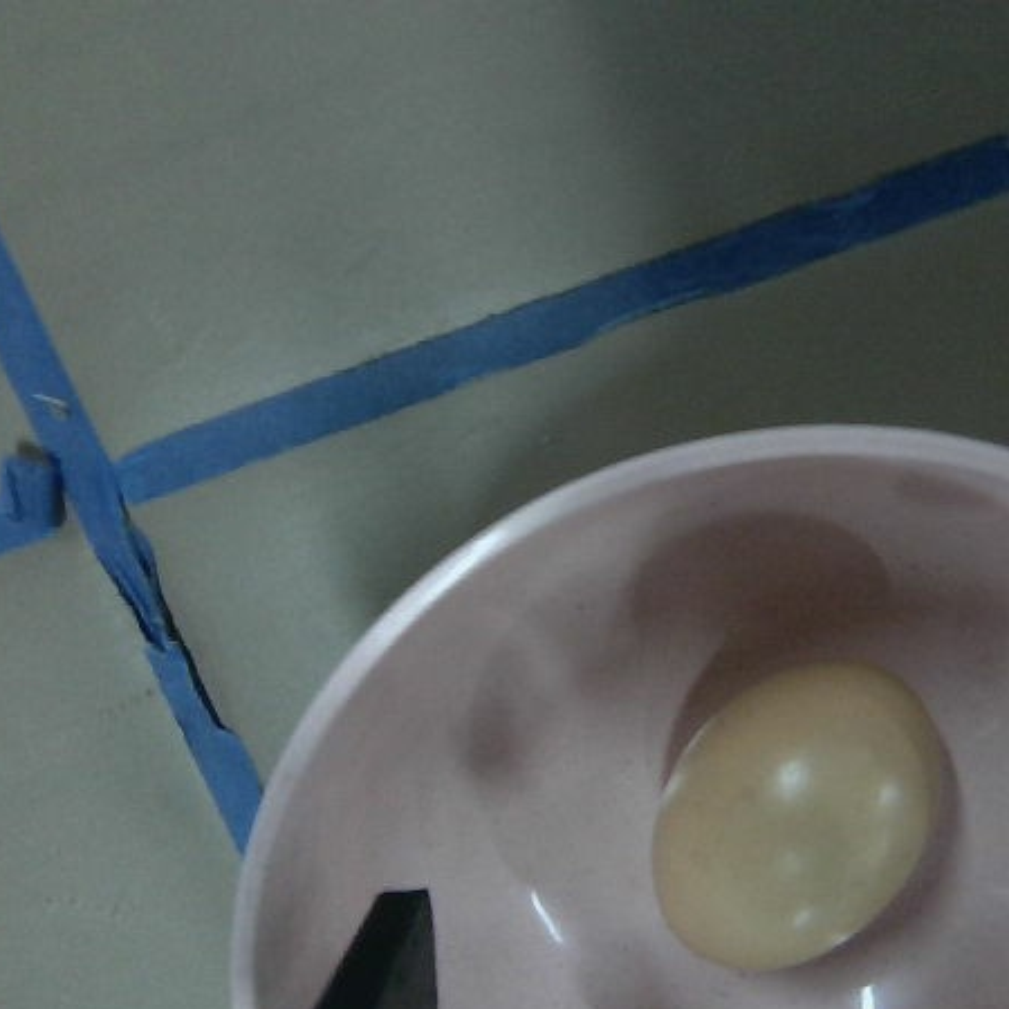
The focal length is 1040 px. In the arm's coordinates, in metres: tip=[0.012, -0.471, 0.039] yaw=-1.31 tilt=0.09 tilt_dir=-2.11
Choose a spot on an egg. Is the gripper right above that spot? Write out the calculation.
Egg: pixel (794, 824)
Going straight down, the gripper lands at: (730, 878)
Offset right in the picture ≈ 0.011 m
Offset up in the picture ≈ 0.010 m
Picture right, in the arm's axes = (cos(yaw), sin(yaw)) = (cos(-1.31), sin(-1.31)) = (0.258, -0.966)
Picture up, in the arm's axes = (-sin(yaw), cos(yaw)) = (0.966, 0.258)
Move = offset right * picture right + offset up * picture up = 0.011 * (0.258, -0.966) + 0.010 * (0.966, 0.258) = (0.012, -0.008) m
Target = tip + move = (0.012, -0.471) + (0.012, -0.008) = (0.024, -0.479) m
Distance to move = sqrt(0.012^2 + (-0.008)^2) = 0.014 m
Lined up (within 0.02 m)? 0.014 < 0.02, so yes
